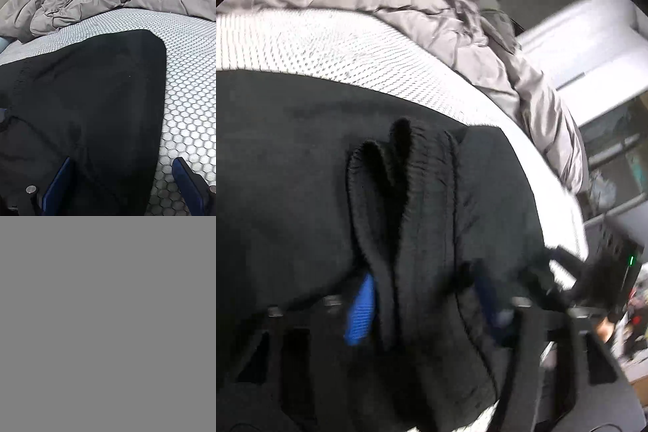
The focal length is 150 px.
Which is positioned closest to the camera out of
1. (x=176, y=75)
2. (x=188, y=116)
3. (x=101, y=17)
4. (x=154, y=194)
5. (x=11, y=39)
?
(x=154, y=194)

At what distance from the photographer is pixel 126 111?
0.459ft

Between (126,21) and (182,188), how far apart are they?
0.403 m

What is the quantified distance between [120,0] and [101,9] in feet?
0.252

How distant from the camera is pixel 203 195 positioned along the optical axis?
0.186 feet

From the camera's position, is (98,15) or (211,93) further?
(98,15)

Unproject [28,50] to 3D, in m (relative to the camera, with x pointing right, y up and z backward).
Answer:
(-0.282, 0.209, -0.442)

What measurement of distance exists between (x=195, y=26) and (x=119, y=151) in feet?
1.159

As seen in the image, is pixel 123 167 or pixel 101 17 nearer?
pixel 123 167

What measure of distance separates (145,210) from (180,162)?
0.157ft

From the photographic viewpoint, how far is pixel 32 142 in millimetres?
152

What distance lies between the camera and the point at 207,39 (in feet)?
0.763

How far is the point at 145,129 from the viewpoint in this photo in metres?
0.130

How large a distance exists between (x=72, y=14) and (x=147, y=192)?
58.6cm

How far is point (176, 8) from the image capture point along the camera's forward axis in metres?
0.355

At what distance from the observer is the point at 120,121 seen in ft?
0.444

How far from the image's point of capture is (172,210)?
90 millimetres

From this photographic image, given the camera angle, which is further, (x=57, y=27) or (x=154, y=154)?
(x=57, y=27)

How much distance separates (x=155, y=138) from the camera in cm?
12.7

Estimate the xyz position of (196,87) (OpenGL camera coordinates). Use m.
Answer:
(0.111, 0.028, -0.161)

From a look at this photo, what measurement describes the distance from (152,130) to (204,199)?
0.270ft

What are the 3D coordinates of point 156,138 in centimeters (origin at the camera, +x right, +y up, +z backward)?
(4.4, -2.8, -12.7)

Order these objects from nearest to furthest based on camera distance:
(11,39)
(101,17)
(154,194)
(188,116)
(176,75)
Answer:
(154,194) < (188,116) < (176,75) < (101,17) < (11,39)
